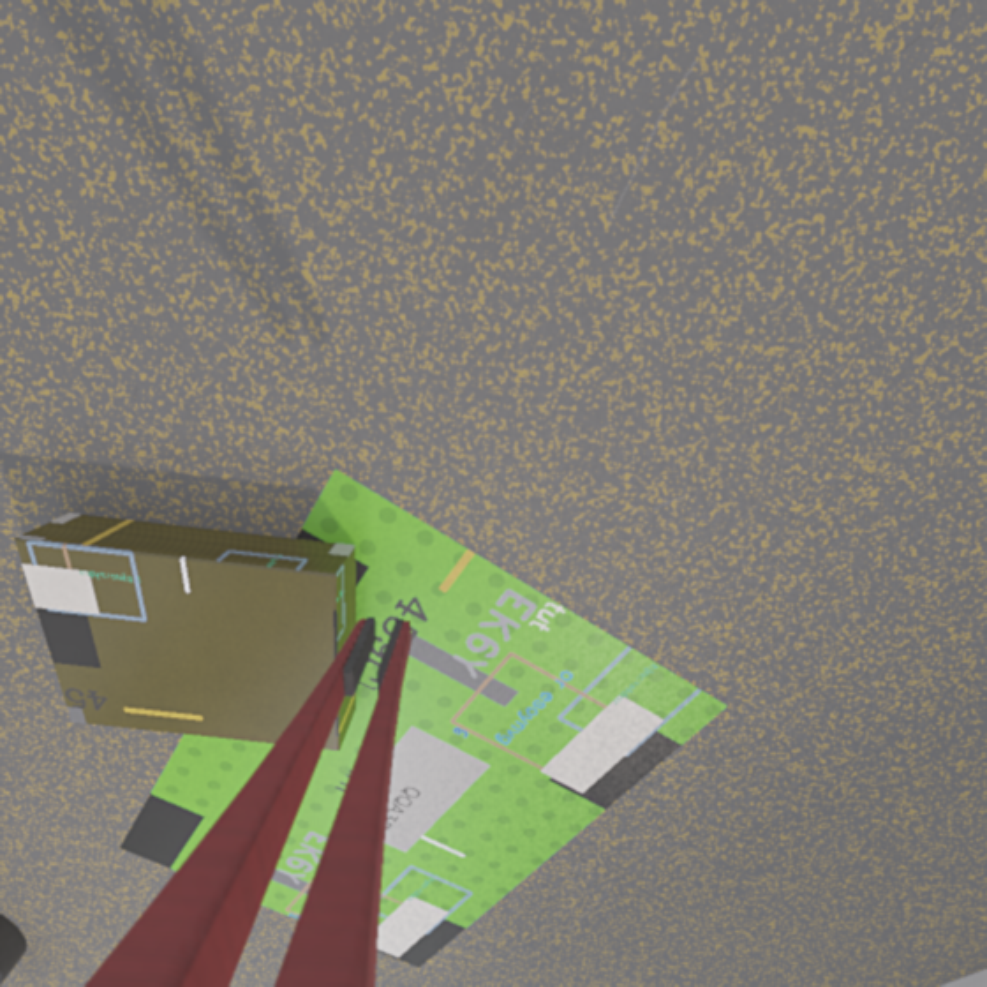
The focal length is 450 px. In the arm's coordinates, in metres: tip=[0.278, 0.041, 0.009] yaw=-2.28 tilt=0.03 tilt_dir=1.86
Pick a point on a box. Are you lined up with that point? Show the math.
Box: pixel (189, 624)
Going straight down, the gripper lands at: (425, 528)
Error right in the picture ≈ -0.092 m
Error up in the picture ≈ -0.037 m
Picture right, in the arm's axes = (cos(yaw), sin(yaw)) = (cos(-2.28), sin(-2.28)) = (-0.651, -0.759)
Picture up, in the arm's axes = (-sin(yaw), cos(yaw)) = (0.759, -0.651)
Move = error right * picture right + error up * picture up = -0.092 * (-0.651, -0.759) + (-0.037) * (0.759, -0.651) = (0.032, 0.094) m
Target = tip + move = (0.278, 0.041) + (0.032, 0.094) = (0.310, 0.135) m
Distance to move = sqrt(0.032^2 + 0.094^2) = 0.099 m
Lined up (within 0.02 m)? 0.099 >= 0.02, so no
